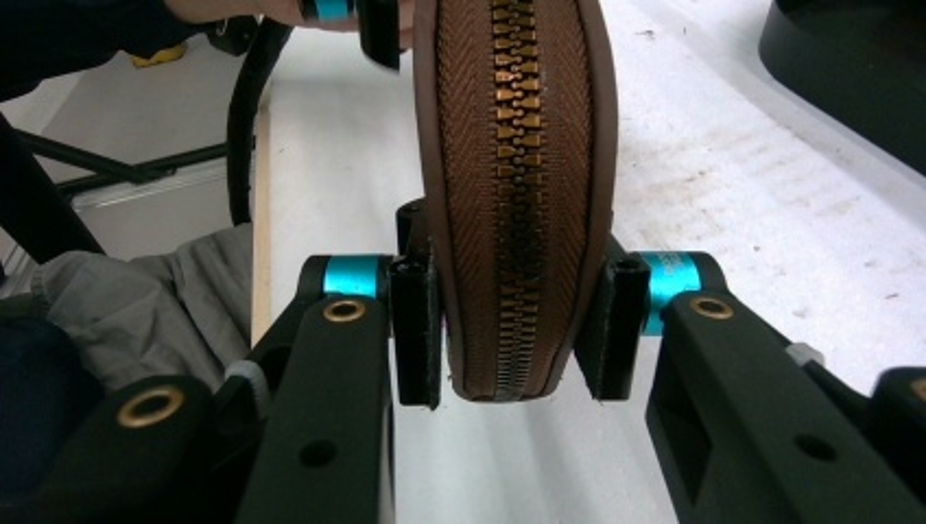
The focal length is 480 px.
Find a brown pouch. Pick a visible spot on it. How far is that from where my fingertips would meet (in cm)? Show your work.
Where the fingertips would meet: at (499, 298), depth ≈ 11.2 cm
Brown pouch: at (516, 97), depth ≈ 7.7 cm
Forward = object depth - fingertip depth = 7.7 - 11.2 = -3.5 cm
Right of the fingertips ≈ 0.0 cm
Down from the fingertips ≈ -3.5 cm
Total distance = √(forward² + right² + down²) = √((-3.5)² + 0.0² + (-3.5)²) = 4.9 cm
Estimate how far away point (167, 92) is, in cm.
216.6
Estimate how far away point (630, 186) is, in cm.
22.3
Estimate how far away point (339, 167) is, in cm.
26.9
